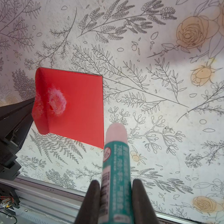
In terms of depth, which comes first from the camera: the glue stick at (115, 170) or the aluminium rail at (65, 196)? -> Looks like the glue stick.
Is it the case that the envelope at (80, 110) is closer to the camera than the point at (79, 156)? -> Yep
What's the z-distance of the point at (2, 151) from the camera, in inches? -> 7 in.
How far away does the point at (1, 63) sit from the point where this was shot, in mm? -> The camera is 253 mm from the point at (1, 63).
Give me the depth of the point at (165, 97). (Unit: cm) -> The depth is 16 cm.
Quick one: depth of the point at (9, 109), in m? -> Roughly 0.20 m.
